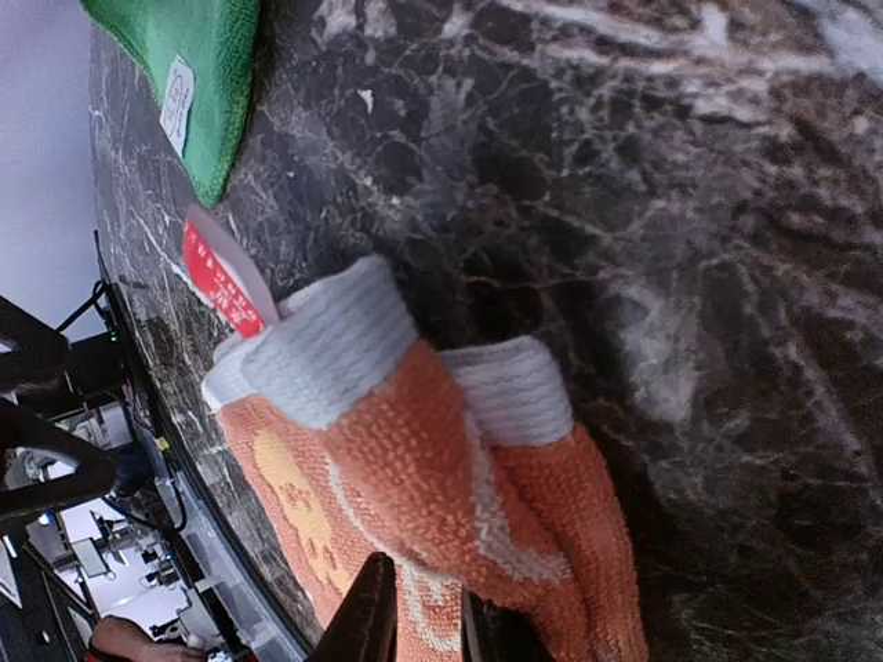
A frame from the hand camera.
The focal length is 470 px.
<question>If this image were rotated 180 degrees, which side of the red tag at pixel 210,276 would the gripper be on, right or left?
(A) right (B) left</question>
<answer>B</answer>
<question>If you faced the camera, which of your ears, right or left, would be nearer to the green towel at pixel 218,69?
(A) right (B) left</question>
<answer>A</answer>
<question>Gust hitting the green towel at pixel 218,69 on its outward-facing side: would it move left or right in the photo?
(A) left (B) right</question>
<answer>B</answer>
